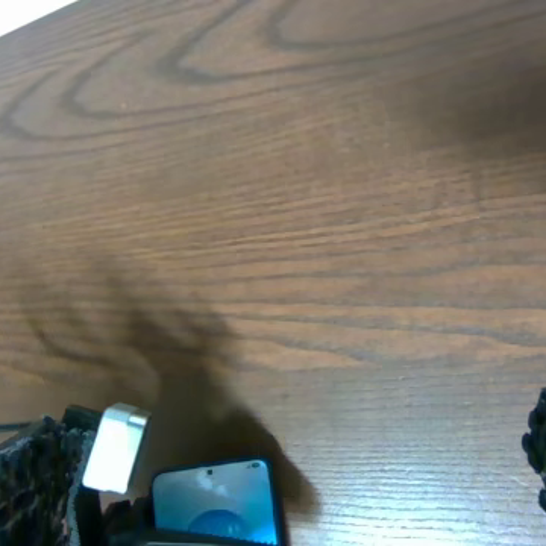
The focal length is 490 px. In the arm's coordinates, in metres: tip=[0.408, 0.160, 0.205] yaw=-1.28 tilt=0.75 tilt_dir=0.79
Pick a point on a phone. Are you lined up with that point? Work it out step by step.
Phone: at (213, 499)
Where the gripper would land if lowered vertically: (429, 403)
Error right in the picture ≈ -0.122 m
Error up in the picture ≈ -0.058 m
Picture right, in the arm's axes = (cos(yaw), sin(yaw)) = (cos(-1.28), sin(-1.28)) = (0.287, -0.958)
Picture up, in the arm's axes = (-sin(yaw), cos(yaw)) = (0.958, 0.287)
Move = error right × picture right + error up × picture up = -0.122 × (0.287, -0.958) + (-0.058) × (0.958, 0.287) = (-0.091, 0.100) m
Target = tip + move = (0.408, 0.160) + (-0.091, 0.100) = (0.317, 0.260) m
Distance to move = √((-0.091)² + 0.100²) = 0.135 m
Lined up (within 0.02 m)? 0.135 ≥ 0.02, so no
